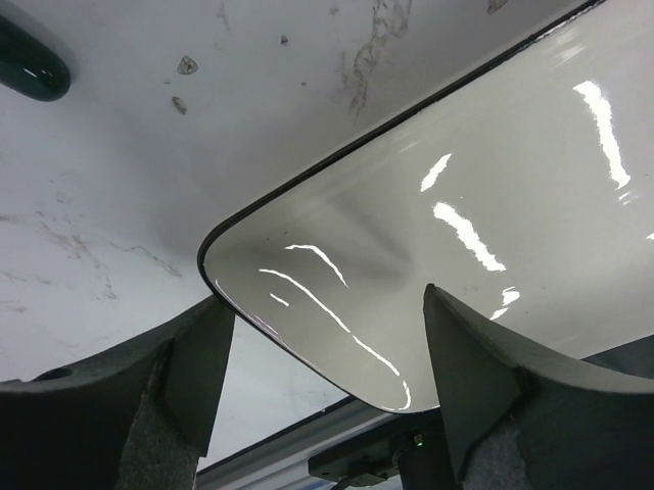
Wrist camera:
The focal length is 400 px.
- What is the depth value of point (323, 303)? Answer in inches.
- Approx. 6.1 inches.
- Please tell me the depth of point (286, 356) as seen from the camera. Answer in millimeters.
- Approx. 210 millimeters.
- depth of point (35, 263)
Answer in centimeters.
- Approx. 15.0 centimeters.
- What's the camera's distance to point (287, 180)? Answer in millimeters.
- Approx. 132 millimeters.
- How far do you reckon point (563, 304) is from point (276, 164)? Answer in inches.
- Approx. 5.5 inches.
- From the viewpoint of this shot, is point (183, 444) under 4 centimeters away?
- No.
